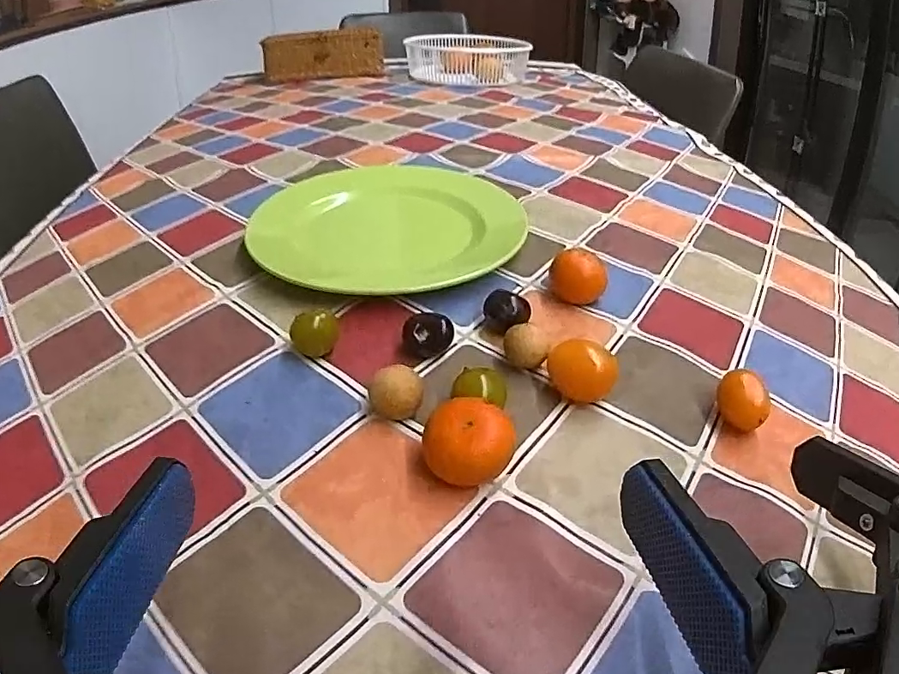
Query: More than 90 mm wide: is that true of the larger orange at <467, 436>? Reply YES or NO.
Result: NO
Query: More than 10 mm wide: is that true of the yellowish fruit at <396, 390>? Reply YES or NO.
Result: YES
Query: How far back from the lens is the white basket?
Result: Around 889 mm
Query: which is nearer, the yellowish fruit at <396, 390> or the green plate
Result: The yellowish fruit
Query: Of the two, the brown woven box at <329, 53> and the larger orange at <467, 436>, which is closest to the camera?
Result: The larger orange
